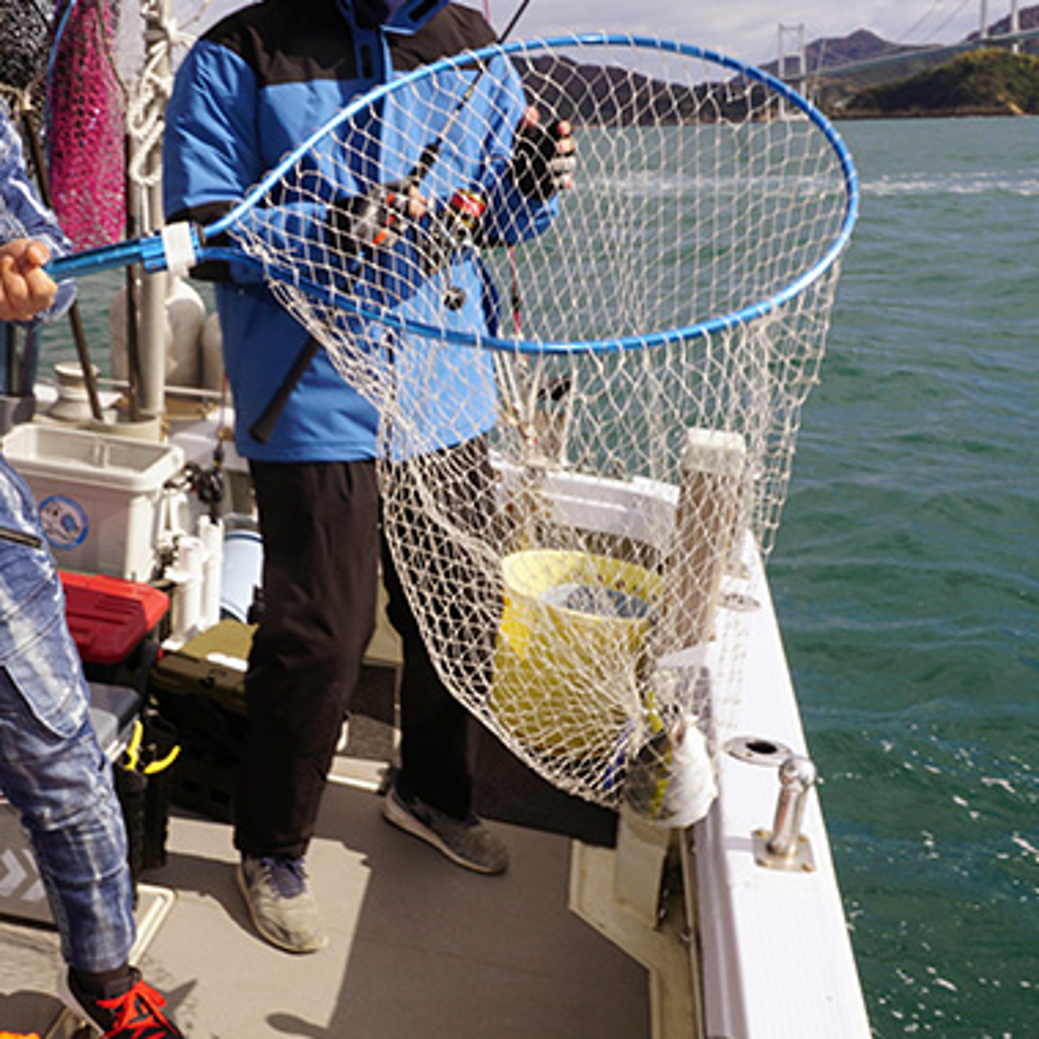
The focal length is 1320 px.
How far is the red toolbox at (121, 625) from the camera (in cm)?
273.8
